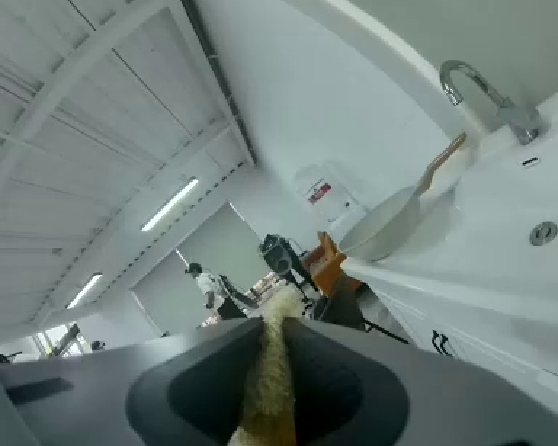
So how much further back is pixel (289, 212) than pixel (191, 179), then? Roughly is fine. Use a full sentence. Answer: Subtracting the depth of pixel (191, 179) from that of pixel (289, 212) gives 1.3 m.
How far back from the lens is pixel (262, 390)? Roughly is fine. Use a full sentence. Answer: Relative to the camera, pixel (262, 390) sits at a depth of 0.1 m.
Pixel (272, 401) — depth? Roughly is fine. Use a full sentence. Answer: From where the picture was taken, pixel (272, 401) is about 0.1 m away.
